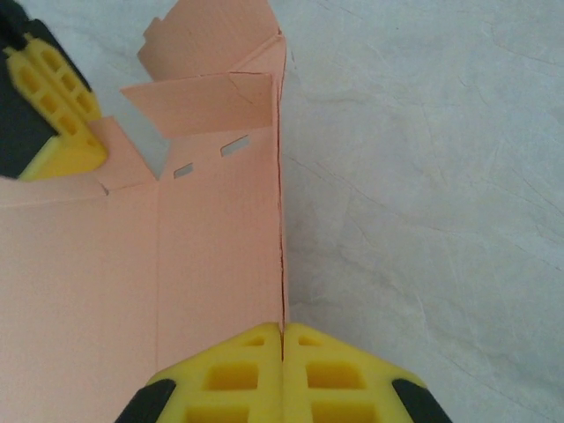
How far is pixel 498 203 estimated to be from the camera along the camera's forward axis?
20.6 centimetres

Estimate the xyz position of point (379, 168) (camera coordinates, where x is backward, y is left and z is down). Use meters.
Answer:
(-0.226, -0.066, -0.029)

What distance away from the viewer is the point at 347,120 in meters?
0.24

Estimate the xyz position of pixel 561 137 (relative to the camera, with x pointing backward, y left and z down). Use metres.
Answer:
(-0.212, -0.175, -0.046)

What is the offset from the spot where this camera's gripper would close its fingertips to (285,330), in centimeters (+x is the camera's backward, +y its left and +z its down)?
(0.8, 0.0, -0.6)

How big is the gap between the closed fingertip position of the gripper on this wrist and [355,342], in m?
0.12

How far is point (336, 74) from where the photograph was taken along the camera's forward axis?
0.835 feet

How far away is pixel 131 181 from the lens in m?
0.20

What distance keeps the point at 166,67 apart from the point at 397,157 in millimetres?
150

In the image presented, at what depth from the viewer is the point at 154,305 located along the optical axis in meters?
0.18

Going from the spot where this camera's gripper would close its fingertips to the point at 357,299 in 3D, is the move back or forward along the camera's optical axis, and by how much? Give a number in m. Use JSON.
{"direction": "forward", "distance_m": 0.109}

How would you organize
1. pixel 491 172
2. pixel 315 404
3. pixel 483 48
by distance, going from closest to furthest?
pixel 315 404
pixel 491 172
pixel 483 48

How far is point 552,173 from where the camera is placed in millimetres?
206

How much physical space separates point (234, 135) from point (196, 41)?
1.87 inches

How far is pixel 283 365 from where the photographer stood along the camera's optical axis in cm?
6.9

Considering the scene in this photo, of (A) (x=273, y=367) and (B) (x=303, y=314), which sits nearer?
(A) (x=273, y=367)

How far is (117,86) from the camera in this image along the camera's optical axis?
288 mm

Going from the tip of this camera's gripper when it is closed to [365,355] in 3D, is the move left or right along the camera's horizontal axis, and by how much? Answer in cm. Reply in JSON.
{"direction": "right", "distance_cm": 1.7}

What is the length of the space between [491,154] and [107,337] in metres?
0.25

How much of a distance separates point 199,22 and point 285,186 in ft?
0.36

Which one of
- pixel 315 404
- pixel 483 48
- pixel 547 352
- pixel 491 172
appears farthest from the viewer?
pixel 483 48

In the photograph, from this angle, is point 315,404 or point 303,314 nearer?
point 315,404

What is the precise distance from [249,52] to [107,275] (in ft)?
0.47

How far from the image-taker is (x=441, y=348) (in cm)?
18.7

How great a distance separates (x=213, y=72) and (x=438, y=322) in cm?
17.9

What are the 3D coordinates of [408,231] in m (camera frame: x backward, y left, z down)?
(-0.210, -0.079, 0.011)

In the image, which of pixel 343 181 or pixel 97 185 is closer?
pixel 97 185
